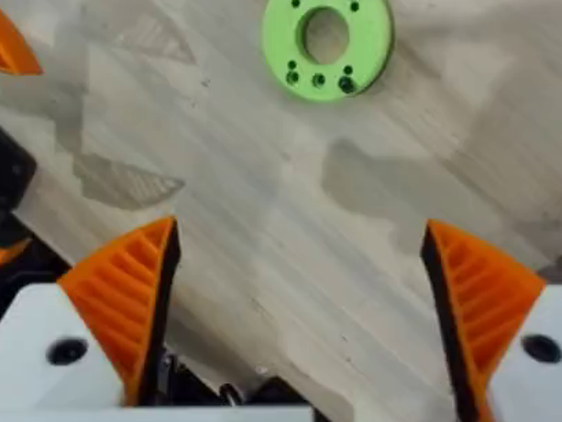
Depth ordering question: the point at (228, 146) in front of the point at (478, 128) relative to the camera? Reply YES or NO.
NO.
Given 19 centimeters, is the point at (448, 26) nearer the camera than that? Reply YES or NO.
NO.
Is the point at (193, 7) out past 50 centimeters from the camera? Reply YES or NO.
NO.
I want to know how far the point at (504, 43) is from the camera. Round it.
Around 33 centimeters.
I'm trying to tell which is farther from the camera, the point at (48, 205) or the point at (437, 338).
The point at (48, 205).
